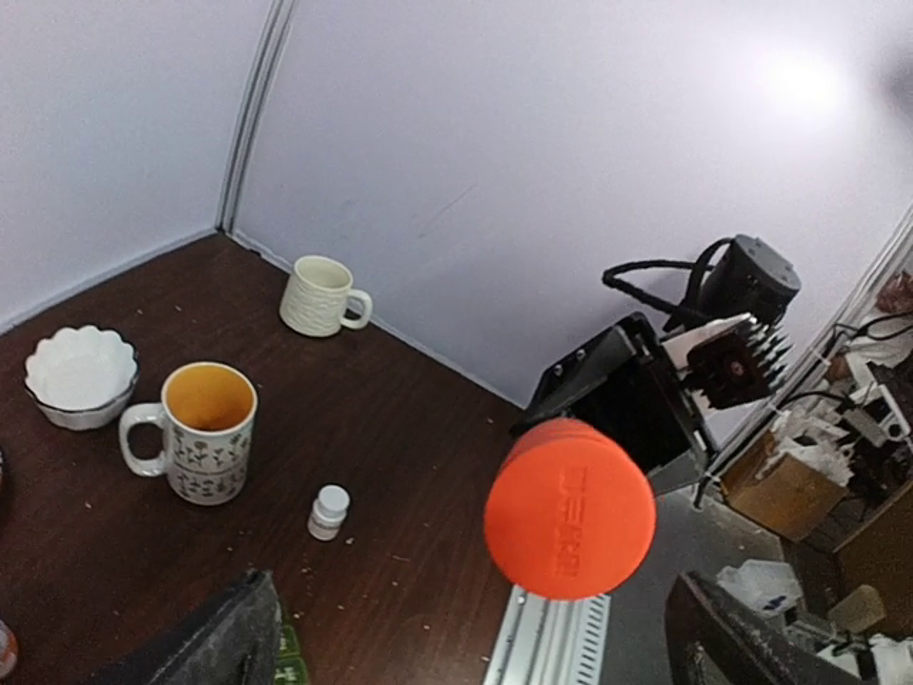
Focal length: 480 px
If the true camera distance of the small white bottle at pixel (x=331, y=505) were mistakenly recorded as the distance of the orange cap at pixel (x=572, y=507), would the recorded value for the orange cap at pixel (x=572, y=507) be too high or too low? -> too high
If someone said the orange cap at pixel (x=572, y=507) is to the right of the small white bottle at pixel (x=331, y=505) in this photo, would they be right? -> yes
